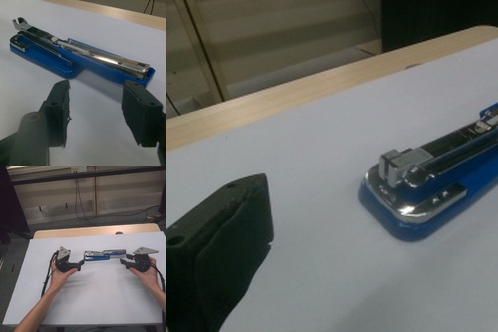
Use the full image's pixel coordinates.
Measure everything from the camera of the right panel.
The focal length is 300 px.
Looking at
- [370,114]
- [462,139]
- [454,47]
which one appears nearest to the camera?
[462,139]

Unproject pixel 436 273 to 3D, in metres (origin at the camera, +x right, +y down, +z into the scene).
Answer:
(0.055, 0.057, 0.151)

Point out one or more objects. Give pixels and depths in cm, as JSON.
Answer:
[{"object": "blue stapler", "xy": [462, 166], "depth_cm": 18.4}]

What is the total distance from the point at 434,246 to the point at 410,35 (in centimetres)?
121.4

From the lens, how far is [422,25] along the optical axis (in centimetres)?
113.9

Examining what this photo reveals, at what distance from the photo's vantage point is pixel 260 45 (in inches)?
54.52

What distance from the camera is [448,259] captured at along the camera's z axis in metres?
0.156

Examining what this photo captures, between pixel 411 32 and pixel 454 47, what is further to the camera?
pixel 411 32

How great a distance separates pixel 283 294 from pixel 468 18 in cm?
112.1

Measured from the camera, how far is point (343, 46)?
5.266ft

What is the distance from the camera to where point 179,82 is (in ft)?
4.174

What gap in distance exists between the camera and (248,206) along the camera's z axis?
84mm

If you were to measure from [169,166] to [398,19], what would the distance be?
1204mm

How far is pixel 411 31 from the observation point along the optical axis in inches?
46.66

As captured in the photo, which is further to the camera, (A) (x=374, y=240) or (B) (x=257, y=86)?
(B) (x=257, y=86)

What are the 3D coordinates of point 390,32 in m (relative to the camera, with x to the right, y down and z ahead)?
(0.252, -0.572, 1.259)

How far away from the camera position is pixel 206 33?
49.22 inches

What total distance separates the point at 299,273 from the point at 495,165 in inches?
5.69
